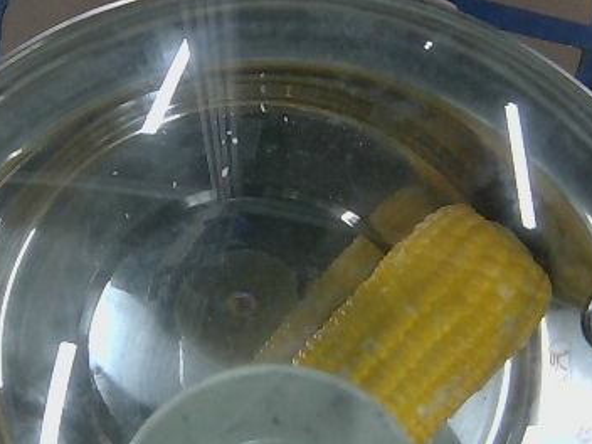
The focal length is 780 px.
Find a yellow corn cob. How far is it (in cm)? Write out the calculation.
Pixel: (454, 325)
Edges: (374, 272), (488, 378)
Span in the image = sqrt((488 - 374)^2 + (378 - 272)^2) = 156 px
True span: about 4.8 cm
Depth = focal length * true span / span in the image = 780 * 4.8 / 156 = 24.0 cm
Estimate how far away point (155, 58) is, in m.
0.198
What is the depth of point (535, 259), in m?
0.238
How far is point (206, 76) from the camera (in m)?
0.206
